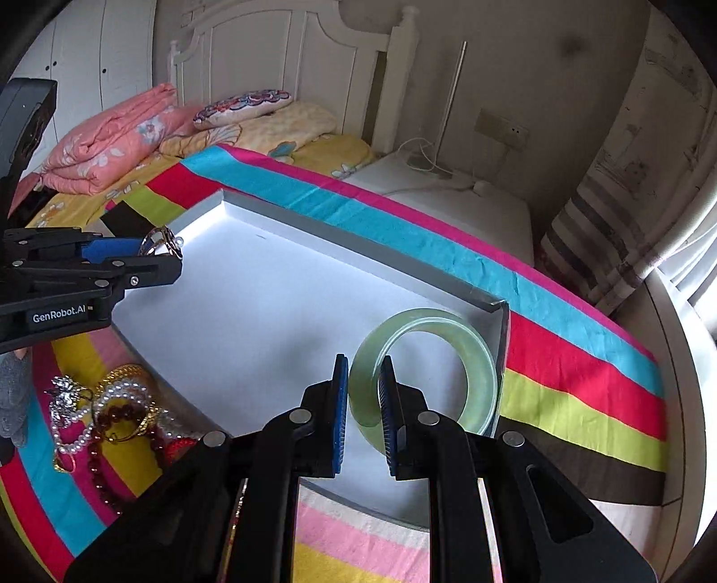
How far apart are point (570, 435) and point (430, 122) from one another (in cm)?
95.8

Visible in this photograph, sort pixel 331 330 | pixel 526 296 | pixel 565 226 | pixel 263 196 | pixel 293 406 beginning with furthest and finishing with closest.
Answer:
pixel 565 226 > pixel 263 196 > pixel 526 296 > pixel 331 330 > pixel 293 406

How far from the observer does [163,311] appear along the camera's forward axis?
0.176 m

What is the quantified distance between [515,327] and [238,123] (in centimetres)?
92.1

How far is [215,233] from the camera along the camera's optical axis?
0.786 ft

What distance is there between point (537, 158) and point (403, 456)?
98.6 centimetres

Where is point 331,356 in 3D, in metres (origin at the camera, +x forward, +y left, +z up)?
(0.178, 0.019, -0.040)

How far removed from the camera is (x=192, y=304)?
0.185 metres

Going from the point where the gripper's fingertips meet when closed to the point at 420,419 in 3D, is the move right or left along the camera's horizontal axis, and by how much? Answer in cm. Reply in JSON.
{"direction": "right", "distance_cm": 1.7}

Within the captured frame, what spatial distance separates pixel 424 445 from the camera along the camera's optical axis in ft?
0.236

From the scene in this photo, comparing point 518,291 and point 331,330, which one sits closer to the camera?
point 331,330

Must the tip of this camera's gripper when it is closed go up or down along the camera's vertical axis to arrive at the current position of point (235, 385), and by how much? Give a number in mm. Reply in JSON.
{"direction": "down", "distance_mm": 19}

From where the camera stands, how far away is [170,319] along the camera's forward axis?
0.173 meters

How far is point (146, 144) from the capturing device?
694 mm

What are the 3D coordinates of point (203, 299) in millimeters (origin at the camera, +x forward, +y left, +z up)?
(190, 122, -3)

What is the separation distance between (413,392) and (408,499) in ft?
0.271

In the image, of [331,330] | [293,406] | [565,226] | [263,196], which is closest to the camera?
[293,406]

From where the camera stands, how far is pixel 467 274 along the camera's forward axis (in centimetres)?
26.0

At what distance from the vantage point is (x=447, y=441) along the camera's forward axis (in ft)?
0.218

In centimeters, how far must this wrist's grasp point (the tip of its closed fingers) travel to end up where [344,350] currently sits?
5.4

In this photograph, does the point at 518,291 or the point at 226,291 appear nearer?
the point at 226,291

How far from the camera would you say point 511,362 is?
0.197 metres

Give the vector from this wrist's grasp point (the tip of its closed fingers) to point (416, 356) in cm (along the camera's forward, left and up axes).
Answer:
(5.8, -3.8, -0.6)

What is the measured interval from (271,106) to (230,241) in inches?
31.67

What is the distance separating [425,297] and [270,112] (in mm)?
906

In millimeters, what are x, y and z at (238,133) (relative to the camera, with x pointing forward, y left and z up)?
(666, 366, 486)

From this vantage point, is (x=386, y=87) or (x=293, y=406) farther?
(x=386, y=87)
